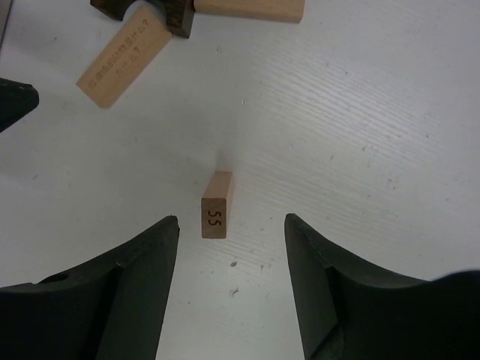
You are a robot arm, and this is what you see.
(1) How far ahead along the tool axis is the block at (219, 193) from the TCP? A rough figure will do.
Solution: Around 3 centimeters to go.
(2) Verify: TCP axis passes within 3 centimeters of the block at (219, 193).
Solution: yes
